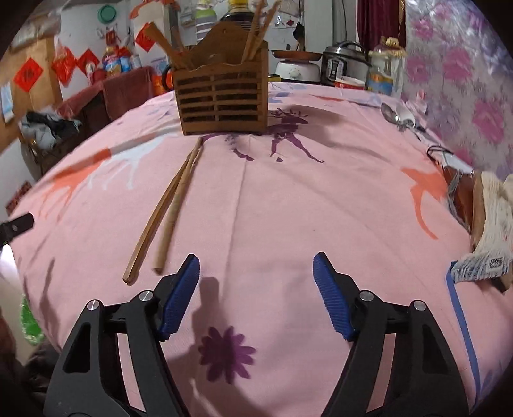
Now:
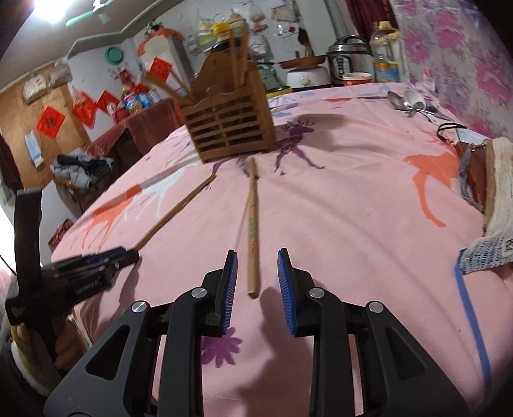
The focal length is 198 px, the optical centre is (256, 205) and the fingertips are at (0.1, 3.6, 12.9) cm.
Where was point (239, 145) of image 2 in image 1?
[230, 121]
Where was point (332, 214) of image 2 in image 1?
[340, 211]
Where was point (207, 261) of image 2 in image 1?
[196, 246]
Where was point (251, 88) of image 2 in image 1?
[259, 65]
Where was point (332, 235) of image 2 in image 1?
[341, 233]
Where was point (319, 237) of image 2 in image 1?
[328, 233]
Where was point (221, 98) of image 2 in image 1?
[224, 68]
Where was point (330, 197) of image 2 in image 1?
[335, 193]
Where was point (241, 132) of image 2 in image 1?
[236, 109]
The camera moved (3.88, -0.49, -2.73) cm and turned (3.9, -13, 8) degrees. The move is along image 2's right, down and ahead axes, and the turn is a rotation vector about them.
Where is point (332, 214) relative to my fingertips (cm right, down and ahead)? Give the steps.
Match in image 1: (340, 211)
Lens distortion: small
Corrected for the turn = (340, 211) rotated by (-3.9, 13, -8) degrees = (401, 209)
Parallax in x = 401 - 332 = 69 px
Pixels from centre = 401 - 256 = 145 px
Depth = (focal length × move right - pixels from centre × move ahead) / parallax = (198 × 3.88 - 145 × (-2.73)) / 69 = (768.24 - (-395.85)) / 69 = 1164.09 / 69 = 16.9 cm
Right of the camera ≈ 6.8 cm
Down from the camera ≈ 0.8 cm
Offset = (right, down, depth) - fingertips = (6.8, 0.8, 16.9) - (0.1, 3.6, 12.9) = (6.7, -2.8, 4.0) cm
Between the fingers? no
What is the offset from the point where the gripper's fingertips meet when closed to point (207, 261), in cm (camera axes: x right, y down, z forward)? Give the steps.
Match in image 1: (196, 246)
Lens distortion: small
Corrected for the turn = (196, 246) rotated by (-3.9, 13, -8) degrees = (249, 263)
Parallax in x = 249 - 207 = 42 px
Pixels from centre = 249 - 256 = -7 px
Depth = (focal length × move right - pixels from centre × move ahead) / parallax = (198 × 3.88 - (-7) × (-2.73)) / 42 = (768.24 - 19.11) / 42 = 749.13 / 42 = 17.8 cm
Right of the camera ≈ -4.7 cm
Down from the camera ≈ 5.3 cm
Offset = (right, down, depth) - fingertips = (-4.7, 5.3, 17.8) - (0.1, 3.6, 12.9) = (-4.8, 1.7, 4.9) cm
Between the fingers? no
